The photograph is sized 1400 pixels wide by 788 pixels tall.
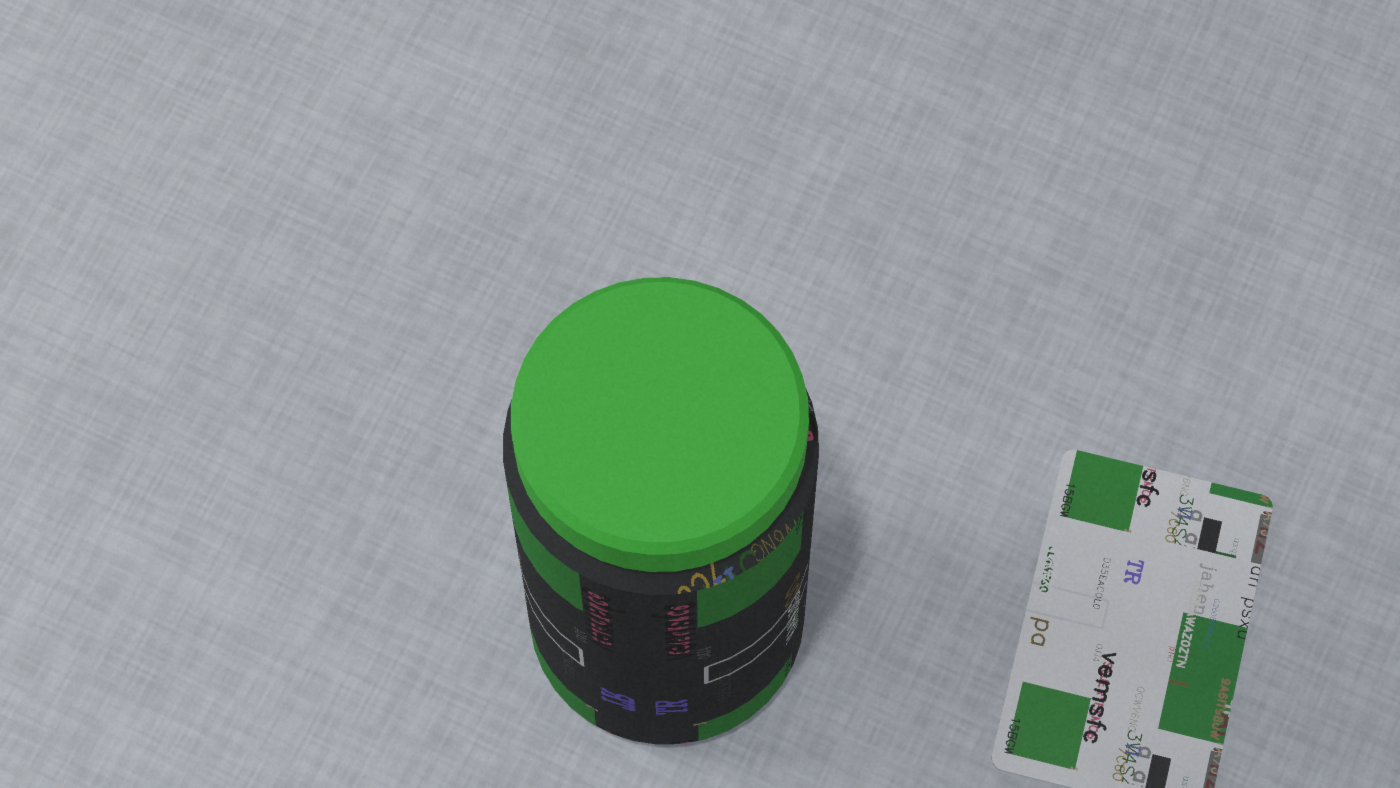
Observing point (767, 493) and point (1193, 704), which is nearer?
point (767, 493)

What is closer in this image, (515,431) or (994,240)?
(515,431)

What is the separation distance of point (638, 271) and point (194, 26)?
0.14 m

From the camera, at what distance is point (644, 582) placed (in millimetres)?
696

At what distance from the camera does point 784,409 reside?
69.1 cm

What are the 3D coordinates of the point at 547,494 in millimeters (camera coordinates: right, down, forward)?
(-31, 21, 684)

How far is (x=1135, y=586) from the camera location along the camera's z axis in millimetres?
824

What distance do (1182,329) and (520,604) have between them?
0.603 ft

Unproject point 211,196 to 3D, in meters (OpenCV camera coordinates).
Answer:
(-0.127, -0.051, 0.865)

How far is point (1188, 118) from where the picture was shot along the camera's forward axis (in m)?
0.87

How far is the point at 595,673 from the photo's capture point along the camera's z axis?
0.76 m

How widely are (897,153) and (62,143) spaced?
0.718 ft

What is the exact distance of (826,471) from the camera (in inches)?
32.93

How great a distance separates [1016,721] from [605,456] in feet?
0.56

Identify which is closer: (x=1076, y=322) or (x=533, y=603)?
(x=533, y=603)

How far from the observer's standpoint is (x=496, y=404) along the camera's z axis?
84.3 cm

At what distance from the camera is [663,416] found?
0.69 m
